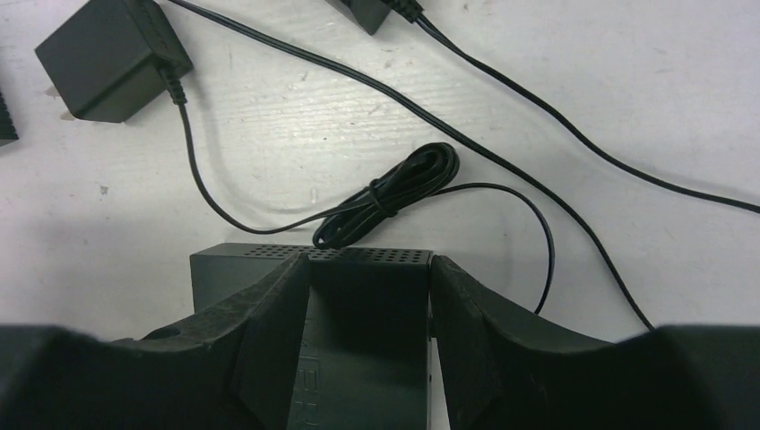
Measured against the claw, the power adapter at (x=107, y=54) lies left.
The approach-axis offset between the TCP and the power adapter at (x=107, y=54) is 0.068 m.
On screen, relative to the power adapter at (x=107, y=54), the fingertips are lower.
